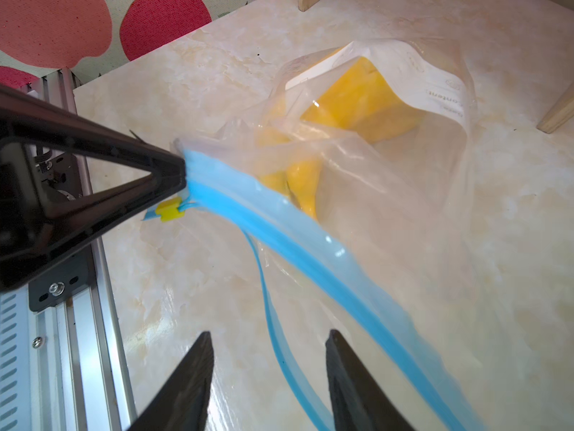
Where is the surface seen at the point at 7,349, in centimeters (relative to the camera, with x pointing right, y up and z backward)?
(-29.5, -13.2, -23.2)

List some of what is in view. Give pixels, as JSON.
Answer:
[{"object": "yellow slider", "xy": [169, 208]}]

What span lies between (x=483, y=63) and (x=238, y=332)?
0.456 meters

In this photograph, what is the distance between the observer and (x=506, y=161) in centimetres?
29.3

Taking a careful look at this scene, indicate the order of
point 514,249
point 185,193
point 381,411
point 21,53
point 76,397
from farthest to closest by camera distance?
point 21,53 > point 514,249 > point 76,397 > point 185,193 > point 381,411

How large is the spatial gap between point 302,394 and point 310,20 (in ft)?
1.659

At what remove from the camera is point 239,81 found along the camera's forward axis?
1.207 ft

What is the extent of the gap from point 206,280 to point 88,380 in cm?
13.9

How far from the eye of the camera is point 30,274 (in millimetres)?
75

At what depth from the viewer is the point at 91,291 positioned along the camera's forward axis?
0.826ft

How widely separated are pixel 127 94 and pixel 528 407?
584 mm

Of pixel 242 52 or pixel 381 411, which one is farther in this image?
pixel 242 52

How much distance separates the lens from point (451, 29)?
38.6 cm

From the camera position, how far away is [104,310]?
0.799 feet

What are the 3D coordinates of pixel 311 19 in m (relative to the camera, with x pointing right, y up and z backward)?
(0.040, 0.321, -0.420)

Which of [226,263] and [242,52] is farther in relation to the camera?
[242,52]

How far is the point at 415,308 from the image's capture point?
23.5 cm

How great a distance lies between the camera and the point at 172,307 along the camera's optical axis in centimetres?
24.2
